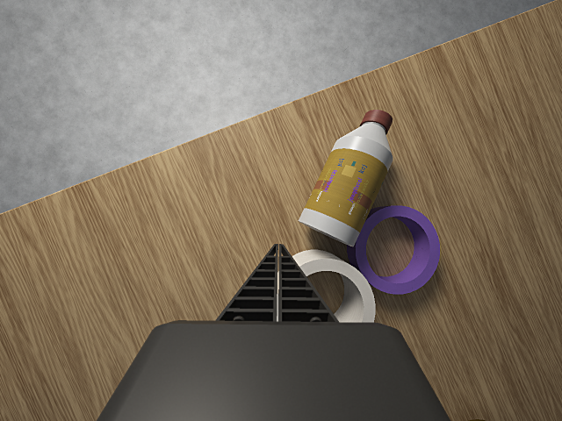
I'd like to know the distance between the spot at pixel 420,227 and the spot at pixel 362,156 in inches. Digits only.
4.7

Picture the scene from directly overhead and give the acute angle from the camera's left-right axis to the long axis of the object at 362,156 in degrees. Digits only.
64

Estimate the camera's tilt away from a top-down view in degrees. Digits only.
4

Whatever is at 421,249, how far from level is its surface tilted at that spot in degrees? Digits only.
90

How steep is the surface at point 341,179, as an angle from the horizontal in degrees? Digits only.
31

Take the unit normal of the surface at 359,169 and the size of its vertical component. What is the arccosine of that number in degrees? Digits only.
10

